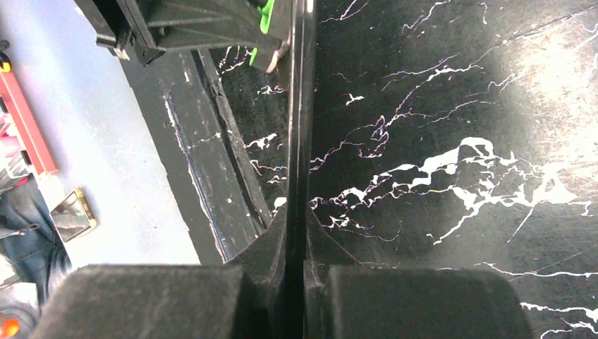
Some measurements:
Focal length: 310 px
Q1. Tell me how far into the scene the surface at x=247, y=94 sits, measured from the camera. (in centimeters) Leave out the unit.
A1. 30.8

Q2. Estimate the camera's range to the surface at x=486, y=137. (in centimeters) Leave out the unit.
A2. 21.0

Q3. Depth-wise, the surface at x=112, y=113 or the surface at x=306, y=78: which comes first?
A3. surface at x=306, y=78

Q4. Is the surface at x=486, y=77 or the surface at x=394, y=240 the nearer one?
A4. surface at x=486, y=77

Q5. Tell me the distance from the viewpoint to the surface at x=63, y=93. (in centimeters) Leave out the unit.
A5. 50.3

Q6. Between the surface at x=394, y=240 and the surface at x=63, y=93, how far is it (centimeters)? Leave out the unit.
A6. 56.4

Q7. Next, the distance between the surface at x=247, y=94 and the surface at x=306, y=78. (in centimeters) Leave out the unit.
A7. 25.2

